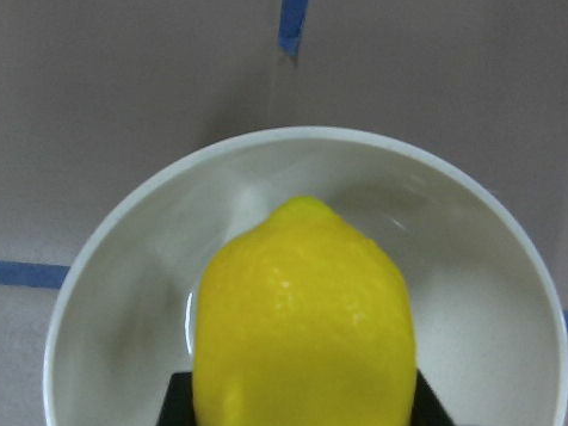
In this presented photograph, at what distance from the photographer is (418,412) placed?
0.135 metres

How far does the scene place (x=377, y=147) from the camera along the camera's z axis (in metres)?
0.151

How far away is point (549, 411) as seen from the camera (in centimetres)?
16.8

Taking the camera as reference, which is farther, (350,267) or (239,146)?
(239,146)

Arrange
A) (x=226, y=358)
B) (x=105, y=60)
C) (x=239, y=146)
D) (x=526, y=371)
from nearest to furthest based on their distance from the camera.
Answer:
(x=226, y=358), (x=239, y=146), (x=526, y=371), (x=105, y=60)

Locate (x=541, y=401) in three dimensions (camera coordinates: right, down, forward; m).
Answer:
(0.077, 0.056, 0.172)

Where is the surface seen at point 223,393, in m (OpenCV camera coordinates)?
(-0.013, 0.039, 0.122)

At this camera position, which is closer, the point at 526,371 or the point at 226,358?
the point at 226,358

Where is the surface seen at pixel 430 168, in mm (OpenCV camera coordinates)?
(40, -12, 153)

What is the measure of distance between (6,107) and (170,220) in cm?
8.3

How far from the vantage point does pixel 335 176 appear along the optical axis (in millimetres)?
199

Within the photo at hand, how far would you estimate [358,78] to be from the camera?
21.7 centimetres

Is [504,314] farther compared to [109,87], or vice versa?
[109,87]

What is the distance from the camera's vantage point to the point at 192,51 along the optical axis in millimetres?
211

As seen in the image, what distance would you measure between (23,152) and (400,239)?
15.1 centimetres

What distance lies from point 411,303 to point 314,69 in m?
0.099

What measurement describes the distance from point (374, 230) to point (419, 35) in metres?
0.078

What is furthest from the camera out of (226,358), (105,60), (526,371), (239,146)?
(105,60)

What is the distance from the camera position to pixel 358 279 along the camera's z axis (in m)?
0.125

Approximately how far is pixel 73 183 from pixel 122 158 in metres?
0.022

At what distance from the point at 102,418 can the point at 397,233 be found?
0.123 metres

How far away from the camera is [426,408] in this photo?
133mm

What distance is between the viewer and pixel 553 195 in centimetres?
23.0
